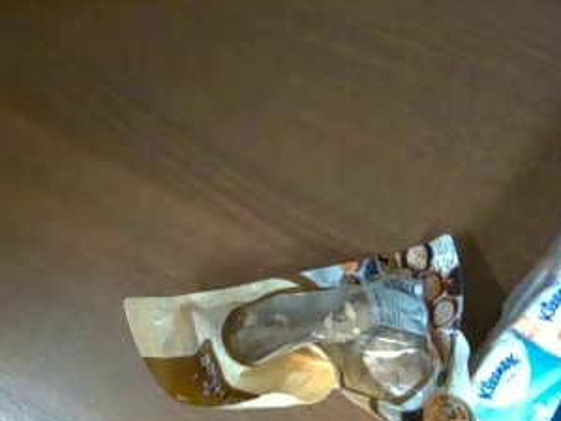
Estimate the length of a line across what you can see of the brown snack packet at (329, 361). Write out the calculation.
Physical size: about 18.1 cm
Edges: (169, 394), (463, 334)
Apparent size = sqrt((463 - 169)^2 + (394 - 334)^2) = 300 px
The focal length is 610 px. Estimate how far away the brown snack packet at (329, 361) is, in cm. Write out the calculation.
Depth = focal length * physical size / apparent size = 610 * 18.1 / 300 = 36.8 cm
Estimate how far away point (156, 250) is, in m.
0.458
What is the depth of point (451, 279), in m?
0.392
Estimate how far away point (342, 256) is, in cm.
42.4
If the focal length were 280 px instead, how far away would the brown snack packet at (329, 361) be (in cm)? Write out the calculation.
Depth = focal length * physical size / apparent size = 280 * 18.1 / 300 = 16.9 cm
